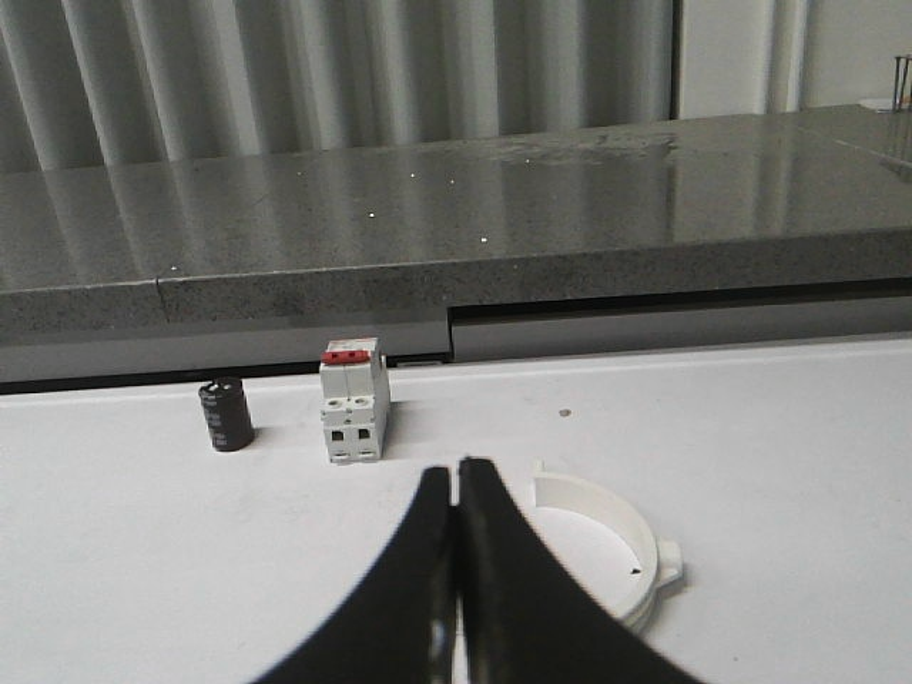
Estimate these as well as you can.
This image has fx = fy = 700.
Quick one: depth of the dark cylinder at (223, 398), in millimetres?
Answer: approximately 488 mm
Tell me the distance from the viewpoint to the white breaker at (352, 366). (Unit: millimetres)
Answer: approximately 465 mm
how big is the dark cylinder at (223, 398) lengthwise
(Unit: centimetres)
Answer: approximately 5.1 cm
